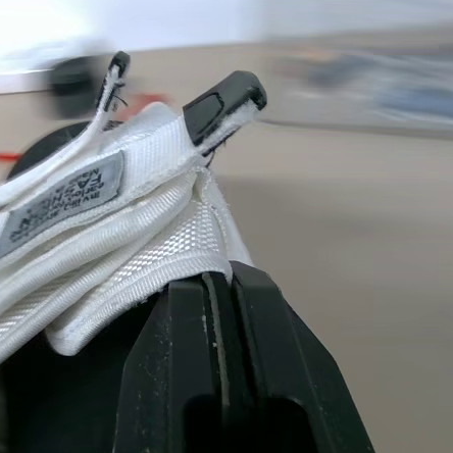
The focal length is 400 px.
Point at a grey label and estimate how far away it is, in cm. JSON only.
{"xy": [60, 209], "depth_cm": 10.5}
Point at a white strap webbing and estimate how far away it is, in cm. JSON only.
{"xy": [86, 244], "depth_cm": 9.5}
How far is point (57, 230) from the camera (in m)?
0.100
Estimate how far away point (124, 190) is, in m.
0.099
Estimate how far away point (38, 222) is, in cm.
10.6
